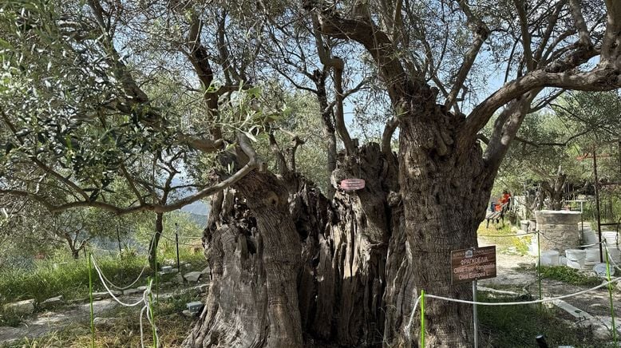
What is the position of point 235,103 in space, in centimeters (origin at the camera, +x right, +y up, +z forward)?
(-46, 44, 278)

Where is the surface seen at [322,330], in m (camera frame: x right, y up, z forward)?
(0.15, -1.88, 5.39)

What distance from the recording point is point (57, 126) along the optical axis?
7.23 feet

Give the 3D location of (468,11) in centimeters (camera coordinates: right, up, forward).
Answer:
(150, 155, 428)

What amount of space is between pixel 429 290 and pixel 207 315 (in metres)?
2.67

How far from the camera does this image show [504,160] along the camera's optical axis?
980 cm

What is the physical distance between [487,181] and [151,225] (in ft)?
34.2

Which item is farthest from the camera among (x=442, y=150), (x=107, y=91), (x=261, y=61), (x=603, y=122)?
(x=603, y=122)

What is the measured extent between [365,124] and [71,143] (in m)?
4.43

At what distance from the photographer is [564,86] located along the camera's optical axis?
10.0 feet

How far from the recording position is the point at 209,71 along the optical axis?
16.2 feet

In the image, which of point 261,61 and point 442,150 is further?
point 261,61

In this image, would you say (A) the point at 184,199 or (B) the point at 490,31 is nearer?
(A) the point at 184,199

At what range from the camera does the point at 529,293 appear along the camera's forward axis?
6.90 meters

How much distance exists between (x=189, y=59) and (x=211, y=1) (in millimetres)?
1115

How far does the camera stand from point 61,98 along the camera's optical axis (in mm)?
2350

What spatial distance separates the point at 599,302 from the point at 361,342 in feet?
14.1

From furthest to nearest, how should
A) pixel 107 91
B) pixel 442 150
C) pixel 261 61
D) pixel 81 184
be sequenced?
pixel 261 61 > pixel 442 150 > pixel 81 184 > pixel 107 91

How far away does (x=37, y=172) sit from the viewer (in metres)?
4.80

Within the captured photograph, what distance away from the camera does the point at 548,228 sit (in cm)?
1130

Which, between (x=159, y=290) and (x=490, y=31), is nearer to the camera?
(x=490, y=31)

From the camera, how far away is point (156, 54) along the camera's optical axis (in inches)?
178

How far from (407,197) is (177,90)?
2925mm
